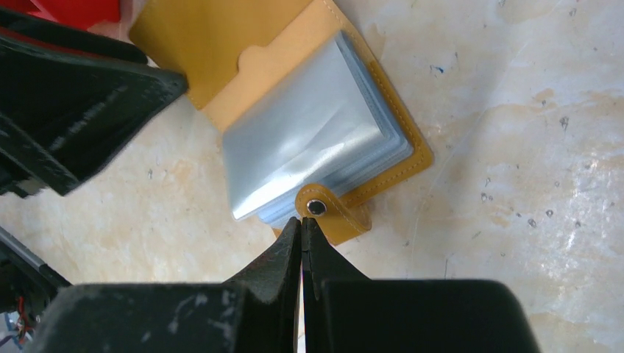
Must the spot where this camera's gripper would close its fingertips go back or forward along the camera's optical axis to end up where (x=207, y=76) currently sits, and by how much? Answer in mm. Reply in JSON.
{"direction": "forward", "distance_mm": 41}

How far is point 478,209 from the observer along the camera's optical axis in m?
0.143

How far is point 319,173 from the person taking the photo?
151mm

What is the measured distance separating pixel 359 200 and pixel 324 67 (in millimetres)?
68

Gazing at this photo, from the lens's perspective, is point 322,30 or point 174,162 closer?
point 322,30

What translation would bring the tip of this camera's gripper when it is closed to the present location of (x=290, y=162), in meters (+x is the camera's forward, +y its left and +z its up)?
(0.006, 0.007, 0.028)

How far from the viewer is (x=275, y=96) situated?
17.1 cm

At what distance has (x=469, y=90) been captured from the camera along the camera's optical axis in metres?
0.139

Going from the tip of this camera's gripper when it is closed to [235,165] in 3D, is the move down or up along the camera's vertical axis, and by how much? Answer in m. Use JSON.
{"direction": "up", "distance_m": 0.028}

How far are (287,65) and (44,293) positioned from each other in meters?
0.409

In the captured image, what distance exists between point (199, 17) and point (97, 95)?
0.218 ft

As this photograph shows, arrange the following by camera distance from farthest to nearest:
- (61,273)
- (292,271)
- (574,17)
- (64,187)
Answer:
1. (61,273)
2. (64,187)
3. (574,17)
4. (292,271)

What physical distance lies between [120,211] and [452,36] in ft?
0.959

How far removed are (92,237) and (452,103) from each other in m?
0.346

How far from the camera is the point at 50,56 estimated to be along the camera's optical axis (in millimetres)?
125

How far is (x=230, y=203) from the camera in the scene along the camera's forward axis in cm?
17.3

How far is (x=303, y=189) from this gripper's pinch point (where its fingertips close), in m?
0.016

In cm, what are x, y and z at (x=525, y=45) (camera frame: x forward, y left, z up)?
(12.7, -8.6, 5.4)

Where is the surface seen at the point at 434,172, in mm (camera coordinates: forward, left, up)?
(151, -58, 3)

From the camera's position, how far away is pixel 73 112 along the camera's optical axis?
146mm

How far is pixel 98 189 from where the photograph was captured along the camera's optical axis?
299 mm

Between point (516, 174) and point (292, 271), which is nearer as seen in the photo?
point (292, 271)

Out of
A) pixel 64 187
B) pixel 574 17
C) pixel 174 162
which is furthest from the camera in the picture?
pixel 174 162

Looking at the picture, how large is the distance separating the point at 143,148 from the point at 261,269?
0.217 m

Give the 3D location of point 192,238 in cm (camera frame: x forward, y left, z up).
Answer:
(24.2, 9.1, -4.6)

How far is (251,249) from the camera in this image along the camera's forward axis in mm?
214

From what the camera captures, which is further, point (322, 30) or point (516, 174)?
point (322, 30)
